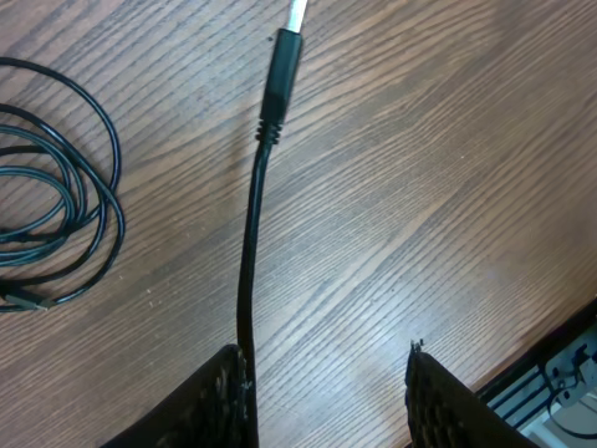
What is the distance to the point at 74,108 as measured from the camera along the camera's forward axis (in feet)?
0.95

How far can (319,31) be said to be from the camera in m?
0.31

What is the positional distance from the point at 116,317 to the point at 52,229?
80 millimetres

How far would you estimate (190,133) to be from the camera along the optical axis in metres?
0.31

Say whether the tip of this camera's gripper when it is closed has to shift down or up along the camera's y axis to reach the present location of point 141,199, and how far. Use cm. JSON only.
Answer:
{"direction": "up", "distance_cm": 5.2}

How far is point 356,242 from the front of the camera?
350 millimetres

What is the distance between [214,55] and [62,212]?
158 millimetres

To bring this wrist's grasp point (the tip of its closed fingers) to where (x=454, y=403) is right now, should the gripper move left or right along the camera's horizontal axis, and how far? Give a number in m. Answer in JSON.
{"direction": "right", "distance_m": 0.019}

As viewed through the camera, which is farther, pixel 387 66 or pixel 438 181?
pixel 438 181

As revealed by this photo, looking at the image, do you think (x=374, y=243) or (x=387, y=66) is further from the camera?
(x=374, y=243)

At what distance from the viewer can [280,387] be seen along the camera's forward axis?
0.37m

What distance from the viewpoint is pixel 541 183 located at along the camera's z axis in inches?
14.73

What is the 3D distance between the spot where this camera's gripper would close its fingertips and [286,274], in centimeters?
25.0

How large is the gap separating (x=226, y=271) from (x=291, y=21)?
200 millimetres

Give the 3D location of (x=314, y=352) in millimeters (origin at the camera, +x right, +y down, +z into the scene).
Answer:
(15, 116, 365)

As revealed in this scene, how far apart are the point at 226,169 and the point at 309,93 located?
87 millimetres

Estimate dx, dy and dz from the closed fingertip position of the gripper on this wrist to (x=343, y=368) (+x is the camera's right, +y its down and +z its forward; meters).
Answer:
(0.036, 0.102, 0.280)

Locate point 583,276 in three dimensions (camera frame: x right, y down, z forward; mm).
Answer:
(307, 57, 409)

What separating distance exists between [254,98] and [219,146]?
0.146ft

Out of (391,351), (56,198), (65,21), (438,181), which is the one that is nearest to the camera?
(65,21)

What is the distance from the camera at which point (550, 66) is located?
1.149 ft

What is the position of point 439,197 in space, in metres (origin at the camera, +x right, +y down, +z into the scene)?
(0.128, -0.024, 0.356)

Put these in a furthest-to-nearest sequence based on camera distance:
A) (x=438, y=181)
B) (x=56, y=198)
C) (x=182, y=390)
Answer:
(x=438, y=181), (x=56, y=198), (x=182, y=390)

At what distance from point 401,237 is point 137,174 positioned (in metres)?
0.22

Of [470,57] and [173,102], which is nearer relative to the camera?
[173,102]

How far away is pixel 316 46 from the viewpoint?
0.31 meters

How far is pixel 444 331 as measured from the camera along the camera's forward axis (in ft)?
1.27
